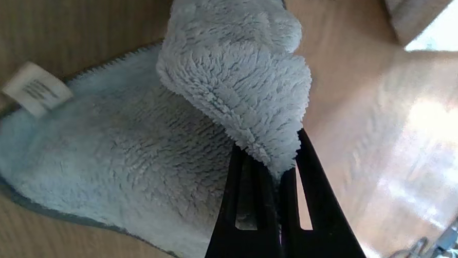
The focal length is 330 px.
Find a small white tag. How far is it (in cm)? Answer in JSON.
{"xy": [36, 88], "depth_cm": 18.0}
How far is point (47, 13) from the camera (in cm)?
17.0
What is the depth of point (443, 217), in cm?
98.1
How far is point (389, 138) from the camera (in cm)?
49.7
